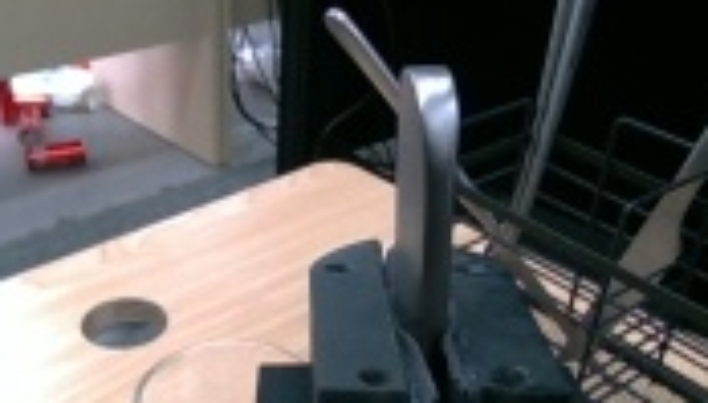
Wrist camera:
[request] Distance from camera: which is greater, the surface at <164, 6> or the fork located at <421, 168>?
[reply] the surface at <164, 6>
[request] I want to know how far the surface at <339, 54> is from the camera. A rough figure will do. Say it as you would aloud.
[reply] one hundred sixty-seven centimetres
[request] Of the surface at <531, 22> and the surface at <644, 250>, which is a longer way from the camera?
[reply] the surface at <531, 22>
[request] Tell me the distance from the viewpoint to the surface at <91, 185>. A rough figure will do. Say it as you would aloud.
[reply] two hundred three centimetres
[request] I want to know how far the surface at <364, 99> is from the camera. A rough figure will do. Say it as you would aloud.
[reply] one hundred seventy-three centimetres
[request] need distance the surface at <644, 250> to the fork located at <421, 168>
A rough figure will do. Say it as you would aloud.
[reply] thirty-four centimetres
